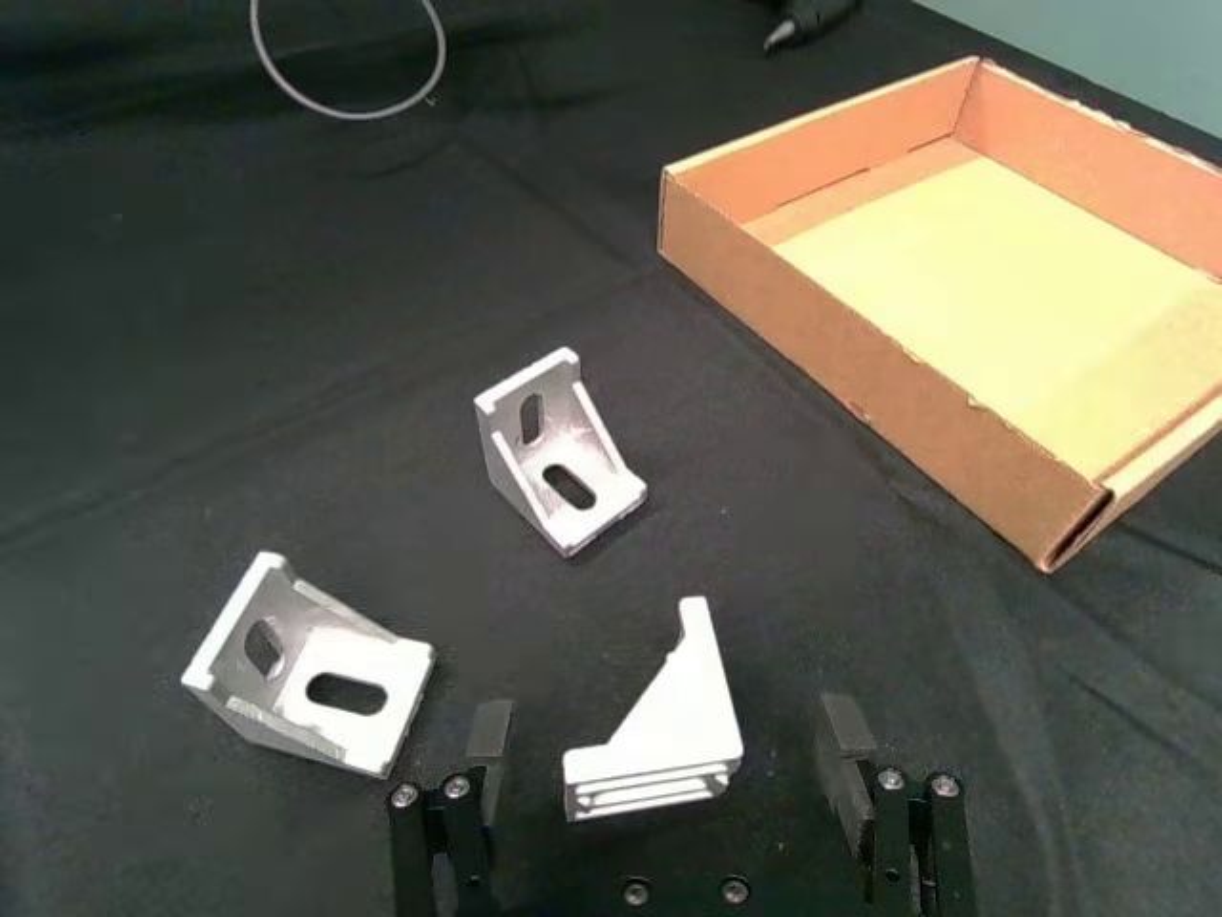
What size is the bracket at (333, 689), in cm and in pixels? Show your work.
Real size ≈ 5.5 cm
Opposite edges: (218, 620), (406, 733)
Size in the image = √((406 − 218)² + (733 − 620)²) = 219 px
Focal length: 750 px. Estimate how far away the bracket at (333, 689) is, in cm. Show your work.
Depth = focal length × real size / size in the image = 750 × 5.5 / 219 = 18.8 cm
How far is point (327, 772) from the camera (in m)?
0.192
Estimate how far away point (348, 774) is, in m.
0.192
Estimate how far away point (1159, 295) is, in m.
0.320
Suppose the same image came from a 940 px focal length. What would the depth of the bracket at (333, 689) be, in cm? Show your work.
Depth = focal length × real size / size in the image = 940 × 5.5 / 219 = 23.6 cm
